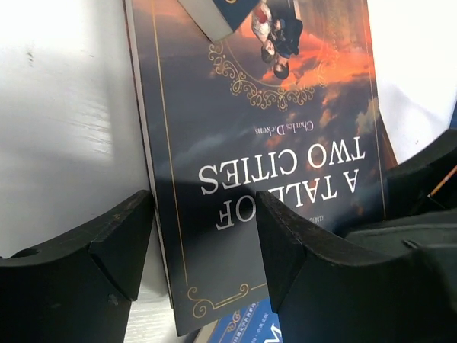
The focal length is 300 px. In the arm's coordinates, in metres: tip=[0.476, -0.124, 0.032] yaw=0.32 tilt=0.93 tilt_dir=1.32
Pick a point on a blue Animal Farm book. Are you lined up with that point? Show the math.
Blue Animal Farm book: pixel (218, 3)
Where the gripper would land if lowered vertically: (203, 196)
Gap right in the picture ≈ -0.008 m, after correcting for the viewing angle (in raw pixels, the point is right of the landing spot)
Gap up in the picture ≈ 0.082 m
Picture right, in the arm's axes = (cos(yaw), sin(yaw)) = (cos(0.32), sin(0.32)) = (0.949, 0.315)
Picture up, in the arm's axes = (-sin(yaw), cos(yaw)) = (-0.315, 0.949)
Move = gap right * picture right + gap up * picture up = -0.008 * (0.949, 0.315) + 0.082 * (-0.315, 0.949) = (-0.033, 0.075) m
Goal = tip + move = (0.476, -0.124) + (-0.033, 0.075) = (0.443, -0.049) m
Length of the move = sqrt((-0.033)^2 + 0.075^2) = 0.082 m
Lined up (within 0.02 m)? 0.082 >= 0.02, so no
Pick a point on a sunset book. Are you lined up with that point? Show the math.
Sunset book: pixel (268, 108)
Where the gripper would land if lowered vertically: (203, 196)
Gap right in the picture ≈ 0.029 m
Gap up in the picture ≈ 0.043 m
Picture right, in the arm's axes = (cos(yaw), sin(yaw)) = (cos(0.32), sin(0.32)) = (0.949, 0.315)
Picture up, in the arm's axes = (-sin(yaw), cos(yaw)) = (-0.315, 0.949)
Move = gap right * picture right + gap up * picture up = 0.029 * (0.949, 0.315) + 0.043 * (-0.315, 0.949) = (0.014, 0.050) m
Goal = tip + move = (0.476, -0.124) + (0.014, 0.050) = (0.490, -0.074) m
Length of the move = sqrt(0.014^2 + 0.050^2) = 0.052 m
Lined up (within 0.02 m)? 0.052 >= 0.02, so no
